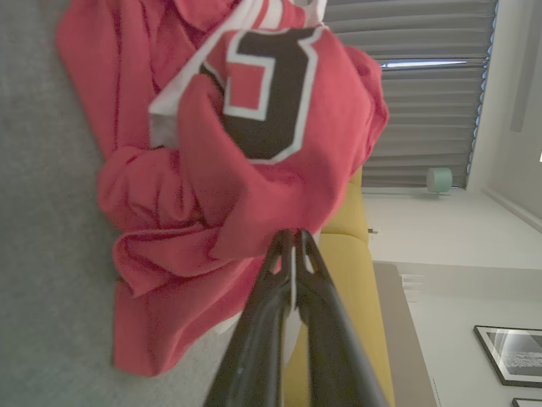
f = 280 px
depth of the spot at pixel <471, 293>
1.86 m

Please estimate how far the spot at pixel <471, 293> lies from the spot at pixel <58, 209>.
2.42 m

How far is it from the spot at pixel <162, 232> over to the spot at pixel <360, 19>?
3.73 m

